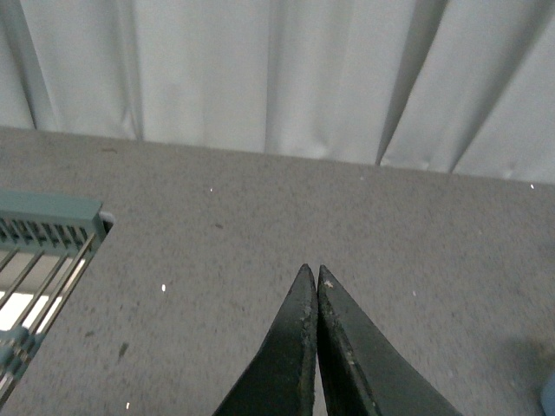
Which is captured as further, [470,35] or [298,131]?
[298,131]

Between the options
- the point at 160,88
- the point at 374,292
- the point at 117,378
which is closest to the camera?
the point at 117,378

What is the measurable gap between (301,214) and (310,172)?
105 millimetres

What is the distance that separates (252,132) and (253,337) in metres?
0.338

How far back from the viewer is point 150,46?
0.483m

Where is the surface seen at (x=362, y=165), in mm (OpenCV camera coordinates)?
(144, -81, 580)

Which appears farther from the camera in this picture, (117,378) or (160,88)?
(160,88)

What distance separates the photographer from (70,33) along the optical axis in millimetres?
476

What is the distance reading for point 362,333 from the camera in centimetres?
7.2

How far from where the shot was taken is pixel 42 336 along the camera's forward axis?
0.332 meters

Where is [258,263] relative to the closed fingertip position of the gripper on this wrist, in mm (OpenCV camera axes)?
(-32, 40, 301)

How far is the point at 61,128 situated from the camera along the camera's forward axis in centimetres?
57.8

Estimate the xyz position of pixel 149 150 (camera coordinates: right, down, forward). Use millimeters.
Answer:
(-209, -104, 566)

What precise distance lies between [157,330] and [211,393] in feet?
0.267

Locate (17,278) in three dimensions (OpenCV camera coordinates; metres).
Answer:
(-0.300, 0.075, 0.397)

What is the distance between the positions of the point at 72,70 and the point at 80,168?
14.6 cm

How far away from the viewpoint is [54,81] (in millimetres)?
522

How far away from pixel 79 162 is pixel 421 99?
0.523m

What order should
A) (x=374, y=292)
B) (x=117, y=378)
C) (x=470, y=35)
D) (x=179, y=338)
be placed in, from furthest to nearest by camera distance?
(x=470, y=35), (x=374, y=292), (x=179, y=338), (x=117, y=378)

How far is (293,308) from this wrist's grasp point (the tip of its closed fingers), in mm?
24

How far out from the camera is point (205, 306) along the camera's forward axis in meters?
0.356

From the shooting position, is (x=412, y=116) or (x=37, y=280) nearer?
(x=37, y=280)

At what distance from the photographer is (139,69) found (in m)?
0.509

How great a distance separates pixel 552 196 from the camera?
21.89 inches

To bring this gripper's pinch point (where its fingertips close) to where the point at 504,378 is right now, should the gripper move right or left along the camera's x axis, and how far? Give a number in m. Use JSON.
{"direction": "right", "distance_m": 0.202}

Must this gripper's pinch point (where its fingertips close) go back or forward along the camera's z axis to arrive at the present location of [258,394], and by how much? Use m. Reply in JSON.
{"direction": "back", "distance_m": 0.045}

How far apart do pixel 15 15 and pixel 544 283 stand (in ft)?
2.572
